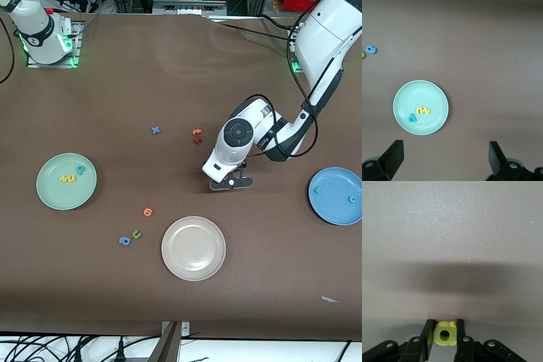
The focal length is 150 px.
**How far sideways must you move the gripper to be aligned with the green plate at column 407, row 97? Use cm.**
16.7cm to the left

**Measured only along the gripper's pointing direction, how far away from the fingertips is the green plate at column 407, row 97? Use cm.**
37.5cm

